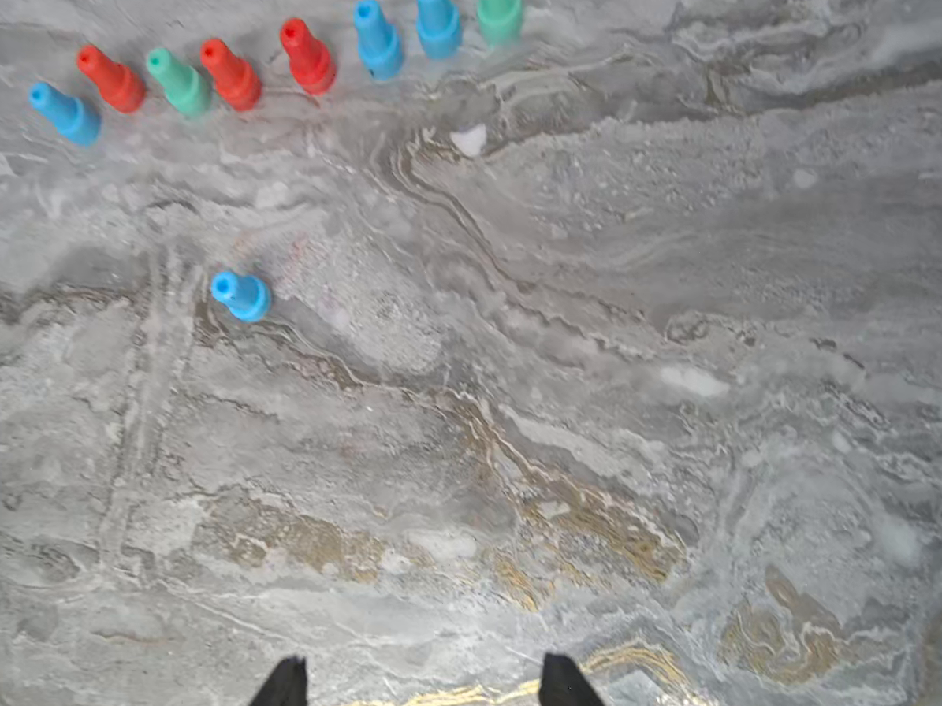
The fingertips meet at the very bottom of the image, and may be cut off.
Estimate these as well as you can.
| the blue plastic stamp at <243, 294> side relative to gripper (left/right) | Left. |
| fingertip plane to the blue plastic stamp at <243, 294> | 23.4 cm. |
